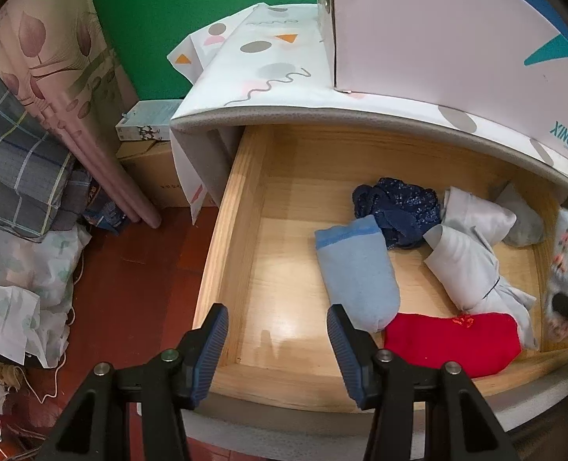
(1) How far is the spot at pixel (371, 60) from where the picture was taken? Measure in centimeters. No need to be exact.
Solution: About 12cm.
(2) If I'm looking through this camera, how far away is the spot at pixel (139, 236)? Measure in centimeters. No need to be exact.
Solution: Depth: 67cm.
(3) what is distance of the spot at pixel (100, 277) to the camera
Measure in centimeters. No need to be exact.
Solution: That's 62cm.
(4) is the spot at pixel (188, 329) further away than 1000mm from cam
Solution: nope
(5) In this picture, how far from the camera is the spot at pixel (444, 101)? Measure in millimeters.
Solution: About 131mm from the camera.
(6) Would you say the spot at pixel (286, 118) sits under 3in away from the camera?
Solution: nope
